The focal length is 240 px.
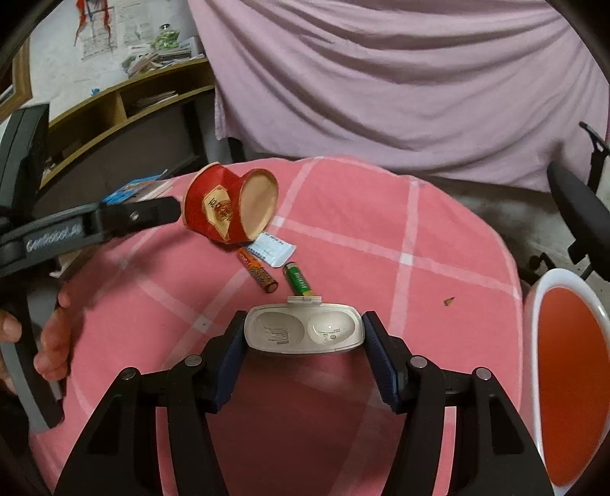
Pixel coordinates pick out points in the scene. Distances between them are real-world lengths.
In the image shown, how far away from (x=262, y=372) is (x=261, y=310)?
33 millimetres

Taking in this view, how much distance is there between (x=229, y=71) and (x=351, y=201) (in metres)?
0.905

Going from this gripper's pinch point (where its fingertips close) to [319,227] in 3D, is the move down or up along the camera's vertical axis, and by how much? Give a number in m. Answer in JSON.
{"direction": "up", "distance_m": 0.057}

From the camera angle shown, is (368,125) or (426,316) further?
(368,125)

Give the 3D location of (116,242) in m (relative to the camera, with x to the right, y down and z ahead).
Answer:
(-0.189, -0.012, 0.183)

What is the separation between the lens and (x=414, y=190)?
0.197 metres

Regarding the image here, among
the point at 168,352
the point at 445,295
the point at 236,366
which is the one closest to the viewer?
the point at 236,366

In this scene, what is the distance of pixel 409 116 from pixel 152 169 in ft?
3.860

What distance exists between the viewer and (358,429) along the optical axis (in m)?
0.084

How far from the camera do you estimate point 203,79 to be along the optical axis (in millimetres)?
717

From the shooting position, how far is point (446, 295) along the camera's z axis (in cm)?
13.2

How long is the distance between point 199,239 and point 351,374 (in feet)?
0.493

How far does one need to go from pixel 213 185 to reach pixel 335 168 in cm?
11.7

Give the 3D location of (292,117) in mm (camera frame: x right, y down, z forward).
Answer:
(-39, -534, 800)

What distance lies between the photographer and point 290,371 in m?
0.107

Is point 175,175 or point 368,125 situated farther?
point 175,175

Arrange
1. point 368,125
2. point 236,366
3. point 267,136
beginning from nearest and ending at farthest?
point 236,366
point 368,125
point 267,136

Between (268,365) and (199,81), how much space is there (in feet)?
3.579

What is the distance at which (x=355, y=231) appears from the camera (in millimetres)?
173

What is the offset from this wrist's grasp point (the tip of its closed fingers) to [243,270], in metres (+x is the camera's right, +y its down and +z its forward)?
(-0.042, -0.026, 0.028)

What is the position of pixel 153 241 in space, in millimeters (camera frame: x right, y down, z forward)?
(-132, -12, 178)

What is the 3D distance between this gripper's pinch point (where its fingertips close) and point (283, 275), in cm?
3.6

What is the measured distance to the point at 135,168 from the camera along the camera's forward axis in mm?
860

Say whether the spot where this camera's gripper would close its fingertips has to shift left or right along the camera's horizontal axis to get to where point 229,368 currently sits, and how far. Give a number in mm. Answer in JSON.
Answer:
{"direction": "left", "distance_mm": 29}

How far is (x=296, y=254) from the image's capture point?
0.165 meters

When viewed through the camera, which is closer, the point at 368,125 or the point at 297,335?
the point at 297,335

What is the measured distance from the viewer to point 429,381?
6.1cm
